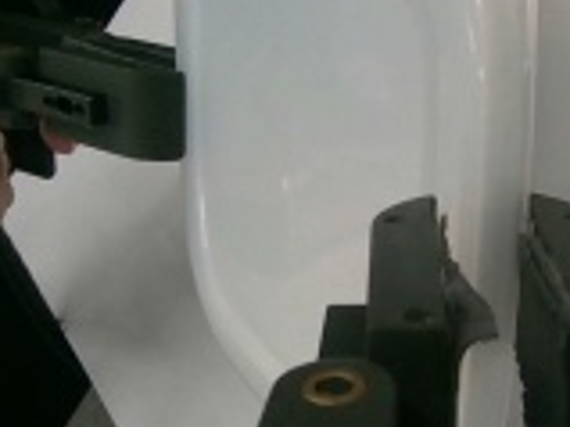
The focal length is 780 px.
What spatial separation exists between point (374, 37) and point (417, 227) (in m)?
0.048

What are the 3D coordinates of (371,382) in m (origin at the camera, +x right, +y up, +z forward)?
(0.008, -0.015, 0.068)

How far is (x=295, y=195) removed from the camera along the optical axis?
17.5cm

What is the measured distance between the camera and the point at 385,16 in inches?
4.90

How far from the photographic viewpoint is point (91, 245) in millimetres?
444

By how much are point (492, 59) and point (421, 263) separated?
0.027m

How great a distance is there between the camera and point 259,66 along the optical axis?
18.1cm

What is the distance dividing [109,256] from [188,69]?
233 millimetres

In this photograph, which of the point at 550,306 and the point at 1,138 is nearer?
the point at 550,306

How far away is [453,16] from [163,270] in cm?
29.6

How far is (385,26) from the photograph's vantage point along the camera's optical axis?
0.411ft

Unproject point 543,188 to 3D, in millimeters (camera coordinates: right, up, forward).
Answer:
(39, 4, 113)

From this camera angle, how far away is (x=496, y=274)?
0.097m

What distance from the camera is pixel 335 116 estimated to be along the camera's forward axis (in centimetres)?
15.5

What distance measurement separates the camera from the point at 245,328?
0.200 m

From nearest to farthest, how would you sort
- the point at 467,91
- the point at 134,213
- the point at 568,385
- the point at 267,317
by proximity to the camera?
1. the point at 568,385
2. the point at 467,91
3. the point at 267,317
4. the point at 134,213

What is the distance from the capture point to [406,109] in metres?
0.120

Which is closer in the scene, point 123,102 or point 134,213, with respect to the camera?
point 123,102

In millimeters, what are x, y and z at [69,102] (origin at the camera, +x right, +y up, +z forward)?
(-53, 28, 206)

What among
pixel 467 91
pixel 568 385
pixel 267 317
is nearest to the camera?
pixel 568 385

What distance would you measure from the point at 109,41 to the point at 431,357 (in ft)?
0.565

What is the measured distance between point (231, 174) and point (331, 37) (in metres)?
0.057
